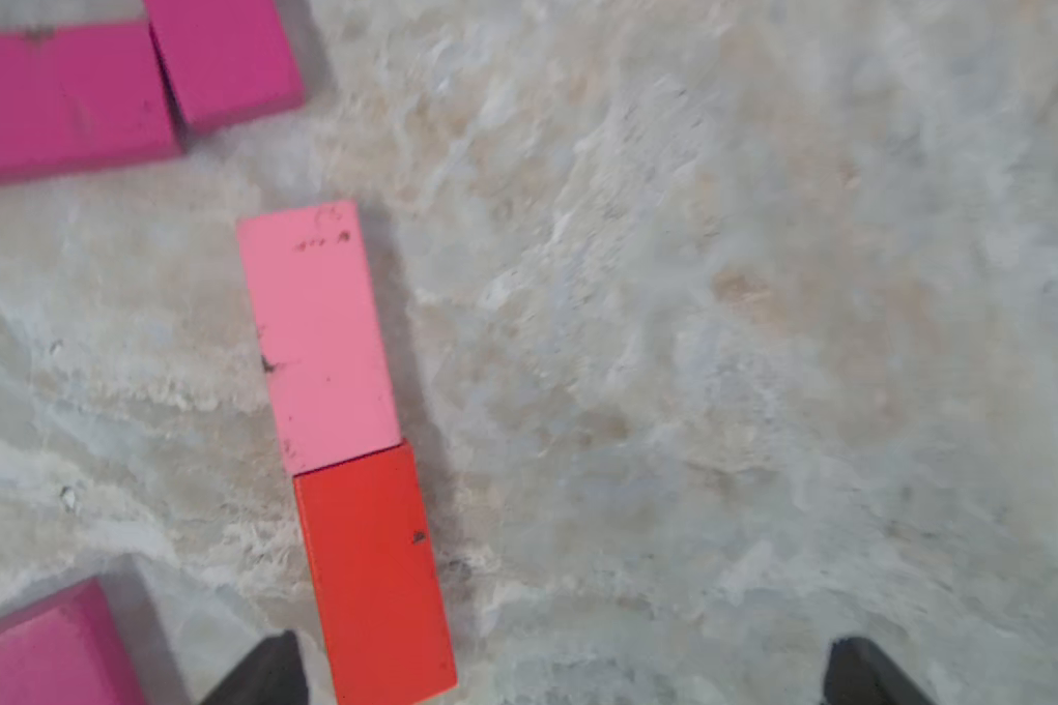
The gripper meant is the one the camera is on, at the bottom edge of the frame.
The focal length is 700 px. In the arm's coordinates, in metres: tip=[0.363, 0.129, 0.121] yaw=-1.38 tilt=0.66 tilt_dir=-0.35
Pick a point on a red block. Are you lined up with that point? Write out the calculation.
Red block: at (378, 585)
Spot straight below the gripper: (434, 503)
Offset right in the image ≈ -0.016 m
Offset up in the image ≈ -0.015 m
Image right, in the arm's axes = (cos(yaw), sin(yaw)) = (cos(-1.38), sin(-1.38)) = (0.190, -0.982)
Image up, in the arm's axes = (-sin(yaw), cos(yaw)) = (0.982, 0.190)
Move = offset right × image right + offset up × image up = -0.016 × (0.190, -0.982) + (-0.015) × (0.982, 0.190) = (-0.018, 0.013) m
New position = tip + move = (0.363, 0.129) + (-0.018, 0.013) = (0.345, 0.142) m
Length of the move = √((-0.018)² + 0.013²) = 0.022 m
Lined up (within 0.02 m)? 0.022 ≥ 0.02, so no
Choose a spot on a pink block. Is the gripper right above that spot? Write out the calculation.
Pink block: at (321, 330)
Spot straight below the gripper: (434, 503)
Offset right in the image ≈ -0.033 m
Offset up in the image ≈ 0.046 m
Image right, in the arm's axes = (cos(yaw), sin(yaw)) = (cos(-1.38), sin(-1.38)) = (0.190, -0.982)
Image up, in the arm's axes = (-sin(yaw), cos(yaw)) = (0.982, 0.190)
Move = offset right × image right + offset up × image up = -0.033 × (0.190, -0.982) + 0.046 × (0.982, 0.190) = (0.039, 0.041) m
New position = tip + move = (0.363, 0.129) + (0.039, 0.041) = (0.402, 0.170) m
Length of the move = √(0.039² + 0.041²) = 0.057 m
Lined up (within 0.02 m)? 0.057 ≥ 0.02, so no
